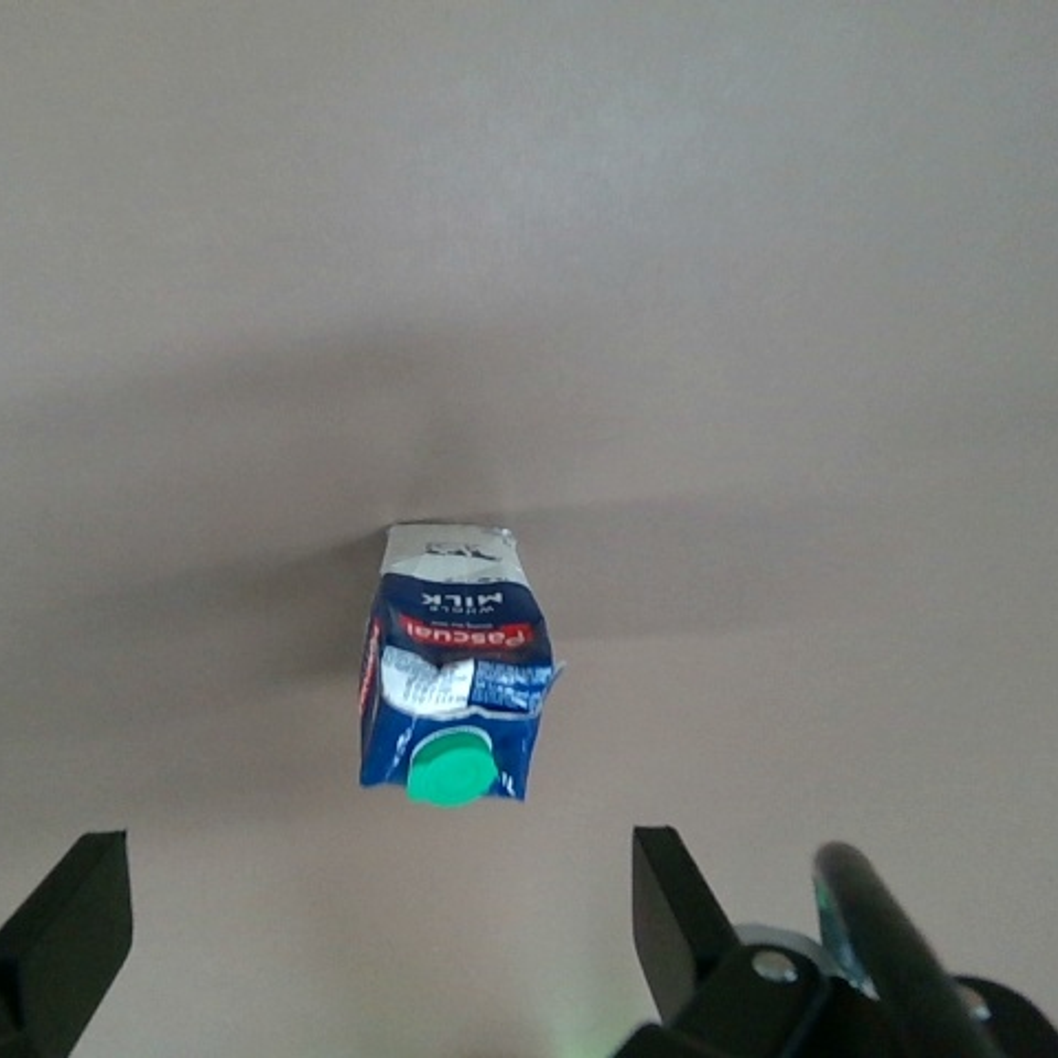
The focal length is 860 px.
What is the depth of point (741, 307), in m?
0.467
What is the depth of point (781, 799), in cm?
56.9
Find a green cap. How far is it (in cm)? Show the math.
Position in the image: (455, 770)
Opposite edges: (409, 777), (493, 760)
Span in the image = √((493 − 409)² + (777 − 760)²) = 86 px
Physical span ≈ 3.2 cm
Distance from the camera = focal length × physical span ÷ span in the image = 860 × 3.2 ÷ 86 = 32.0 cm
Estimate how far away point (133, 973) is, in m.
0.621
